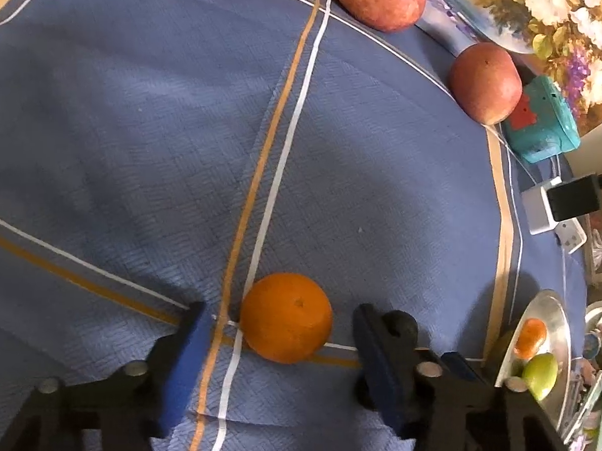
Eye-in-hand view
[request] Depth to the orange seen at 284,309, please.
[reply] 10.9 centimeters
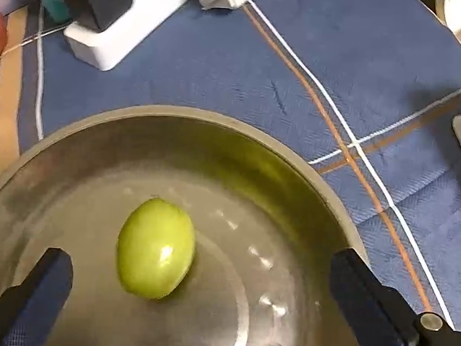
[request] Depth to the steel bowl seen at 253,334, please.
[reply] 16.1 centimeters
